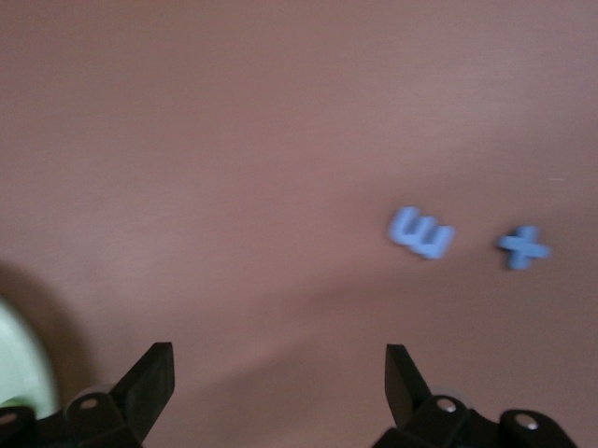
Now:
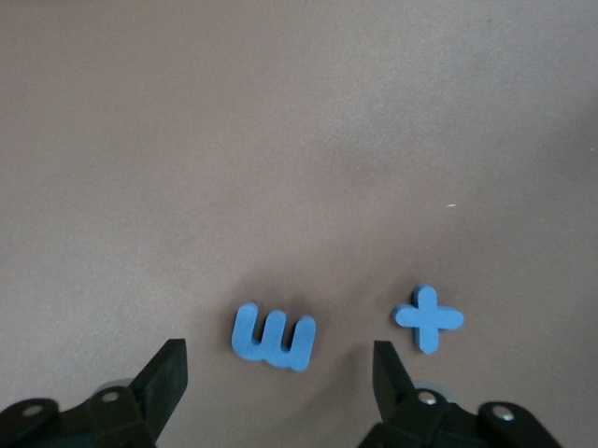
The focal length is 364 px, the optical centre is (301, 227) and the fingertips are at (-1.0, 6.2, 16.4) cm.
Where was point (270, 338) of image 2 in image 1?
[417, 232]
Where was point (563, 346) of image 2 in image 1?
out of view
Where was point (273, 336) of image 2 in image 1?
[420, 231]
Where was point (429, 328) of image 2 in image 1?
[525, 252]
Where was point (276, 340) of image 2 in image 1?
[421, 234]
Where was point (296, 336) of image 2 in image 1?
[437, 235]
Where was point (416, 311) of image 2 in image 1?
[517, 240]
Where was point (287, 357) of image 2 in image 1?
[426, 247]
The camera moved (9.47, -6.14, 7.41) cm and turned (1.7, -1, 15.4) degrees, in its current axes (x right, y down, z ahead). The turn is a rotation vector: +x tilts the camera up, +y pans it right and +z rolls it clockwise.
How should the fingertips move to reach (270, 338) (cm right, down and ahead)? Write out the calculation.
Same point in image 1: (417, 232)
Lens distortion: small
With the camera's turn undone = (417, 232) rotated by (-1.7, 1, -15.4) degrees = (423, 211)
Disparity in x = 423 − 270 = 153 px
Pixels from centre = 423 − 301 = 122 px
Depth = (focal length × move right − pixels from centre × move ahead) ÷ disparity = (364 × 9.47 − 122 × 7.41) ÷ 153 = (3447.08 − 904.02) ÷ 153 = 2543.06 ÷ 153 = 16.6 cm
Right of the camera = (x − centre x) × depth ÷ focal length = (270 − 301) × 16.6 ÷ 364 = -1.4 cm
Down from the camera = (y − centre y) × depth ÷ focal length = (338 − 227) × 16.6 ÷ 364 = 5.1 cm
Offset = (right, down, depth) − fingertips = (-1.4, 5.1, 16.6) − (-1.0, 6.2, 16.4) = (-0.4, -1.1, 0.2) cm
Between the fingers? maybe
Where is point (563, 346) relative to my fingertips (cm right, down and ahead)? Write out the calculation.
Same point in image 1: out of view, so can't triangulate
Estimated depth ≈ 16.7 cm
Right of the camera ≈ 12.2 cm
Down from the camera ≈ 5.5 cm
Offset = (right, down, depth) − fingertips = (12.2, 5.5, 16.7) − (-1.0, 6.2, 16.4) = (13.2, -0.7, 0.3) cm
Between the fingers? no
